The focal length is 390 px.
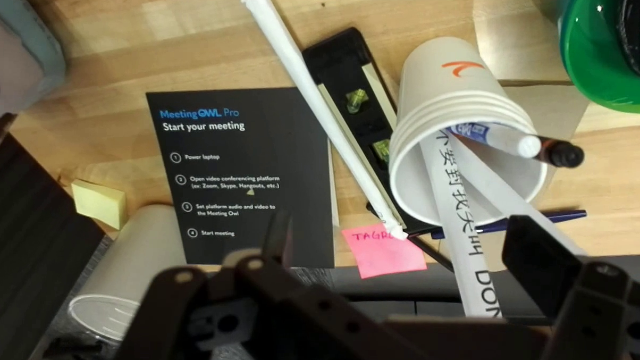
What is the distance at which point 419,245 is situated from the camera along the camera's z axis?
39.8 cm

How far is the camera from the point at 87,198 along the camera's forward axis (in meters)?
0.405

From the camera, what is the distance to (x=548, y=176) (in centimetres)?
33.2

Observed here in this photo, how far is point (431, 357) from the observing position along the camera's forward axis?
0.081m

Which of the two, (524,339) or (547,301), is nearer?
(524,339)

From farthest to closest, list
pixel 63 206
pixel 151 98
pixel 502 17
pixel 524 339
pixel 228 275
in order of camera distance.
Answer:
pixel 63 206
pixel 151 98
pixel 502 17
pixel 228 275
pixel 524 339

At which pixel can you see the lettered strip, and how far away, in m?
(461, 222), 0.209 m

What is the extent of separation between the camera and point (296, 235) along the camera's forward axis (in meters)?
0.358

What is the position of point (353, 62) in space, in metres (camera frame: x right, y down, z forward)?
(0.023, -0.080, 0.265)

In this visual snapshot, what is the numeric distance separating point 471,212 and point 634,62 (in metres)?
0.132

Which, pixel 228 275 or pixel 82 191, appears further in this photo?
pixel 82 191

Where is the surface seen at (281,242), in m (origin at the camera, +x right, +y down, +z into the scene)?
(-0.013, 0.021, 0.128)

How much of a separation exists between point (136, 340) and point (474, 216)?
18.8cm

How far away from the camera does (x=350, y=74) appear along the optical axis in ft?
0.887

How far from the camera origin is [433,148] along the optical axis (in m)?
0.230

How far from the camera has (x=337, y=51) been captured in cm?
26.2

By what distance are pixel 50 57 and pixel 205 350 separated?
26.4cm

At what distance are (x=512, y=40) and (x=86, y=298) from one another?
1.267ft
